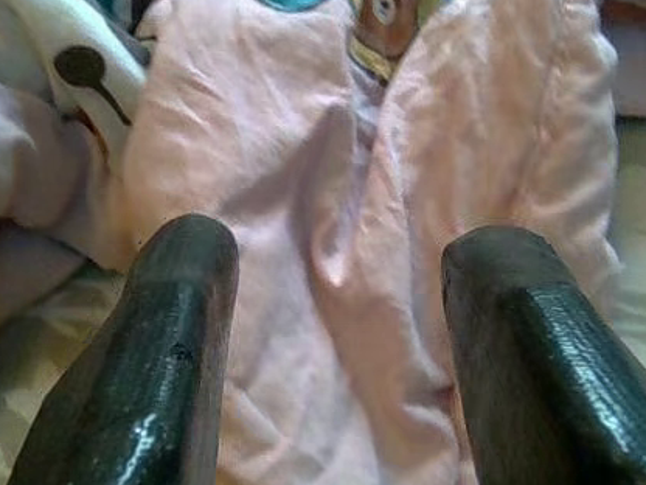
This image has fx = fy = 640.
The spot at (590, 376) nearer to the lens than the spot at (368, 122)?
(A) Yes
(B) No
(A) Yes
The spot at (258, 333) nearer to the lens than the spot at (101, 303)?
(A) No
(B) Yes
(B) Yes
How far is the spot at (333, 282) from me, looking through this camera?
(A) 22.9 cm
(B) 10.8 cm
(A) 22.9 cm
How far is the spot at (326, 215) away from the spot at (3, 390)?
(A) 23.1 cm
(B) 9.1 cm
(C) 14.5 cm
(C) 14.5 cm
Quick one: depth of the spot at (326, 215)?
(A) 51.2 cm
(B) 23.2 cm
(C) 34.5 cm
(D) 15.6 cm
(B) 23.2 cm
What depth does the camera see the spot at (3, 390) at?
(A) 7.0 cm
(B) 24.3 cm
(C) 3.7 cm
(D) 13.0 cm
(B) 24.3 cm
